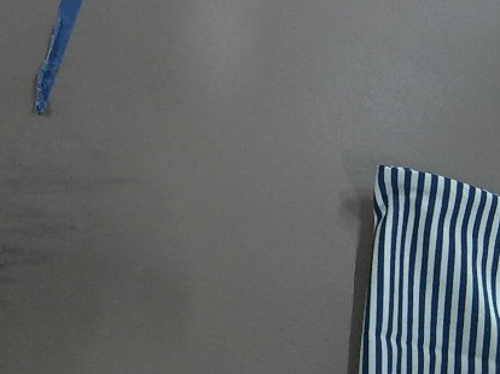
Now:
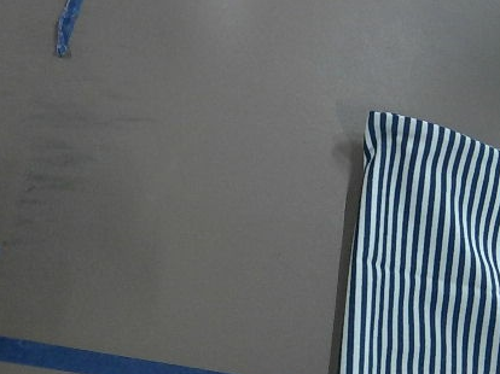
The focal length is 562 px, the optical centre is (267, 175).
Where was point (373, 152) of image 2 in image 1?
[384, 211]
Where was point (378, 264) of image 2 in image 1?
[393, 338]
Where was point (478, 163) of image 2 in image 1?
out of view
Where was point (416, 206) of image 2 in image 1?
[433, 272]
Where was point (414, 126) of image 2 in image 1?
[429, 181]
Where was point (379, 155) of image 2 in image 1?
[391, 214]
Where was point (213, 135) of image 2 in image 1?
[207, 196]
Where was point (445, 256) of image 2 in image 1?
[468, 327]
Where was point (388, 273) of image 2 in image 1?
[404, 348]
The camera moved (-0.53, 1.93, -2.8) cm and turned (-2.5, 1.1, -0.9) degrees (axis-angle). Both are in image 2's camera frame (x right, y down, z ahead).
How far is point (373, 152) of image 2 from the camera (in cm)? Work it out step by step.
In image 1: (384, 211)
Lens distortion: small
With the camera's turn undone = (384, 211) rotated by (2.5, -1.1, 0.9) degrees = (372, 188)
Parallax in y = 188 - 152 = 36 px
Pixels from centre = 188 - 175 = 13 px
Depth = (focal length * move down - pixels from centre * move ahead) / parallax = (562 * 1.93 - 13 * (-2.8)) / 36 = (1084.66 - (-36.4)) / 36 = 1121.06 / 36 = 31.1 cm
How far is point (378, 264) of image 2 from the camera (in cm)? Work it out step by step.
In image 1: (393, 338)
Lens distortion: small
With the camera's turn undone = (393, 338) rotated by (2.5, -1.1, 0.9) degrees = (378, 313)
Parallax in y = 313 - 264 = 49 px
Pixels from centre = 313 - 175 = 138 px
Depth = (focal length * move down - pixels from centre * move ahead) / parallax = (562 * 1.93 - 138 * (-2.8)) / 49 = (1084.66 - (-386.4)) / 49 = 1471.06 / 49 = 30.0 cm
